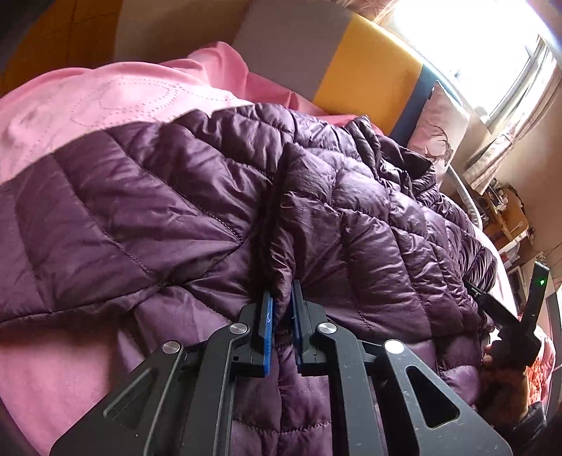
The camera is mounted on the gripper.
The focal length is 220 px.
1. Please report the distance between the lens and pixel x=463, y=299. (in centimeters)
Depth: 13.7 cm.
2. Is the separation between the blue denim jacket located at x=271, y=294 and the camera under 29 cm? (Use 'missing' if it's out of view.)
missing
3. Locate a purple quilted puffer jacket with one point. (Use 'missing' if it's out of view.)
x=351, y=217
